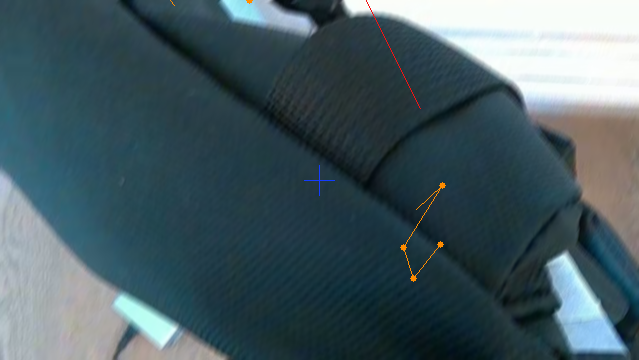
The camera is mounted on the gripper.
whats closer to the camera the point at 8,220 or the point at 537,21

The point at 537,21.

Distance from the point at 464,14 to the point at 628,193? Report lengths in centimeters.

37.8 cm.

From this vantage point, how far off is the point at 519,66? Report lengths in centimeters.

77.6 cm.

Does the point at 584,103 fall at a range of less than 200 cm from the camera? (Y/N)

Y.

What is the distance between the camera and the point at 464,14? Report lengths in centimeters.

79.8 cm.

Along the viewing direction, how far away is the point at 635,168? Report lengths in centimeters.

79.6 cm.

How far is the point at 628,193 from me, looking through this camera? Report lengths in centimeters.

79.3 cm.

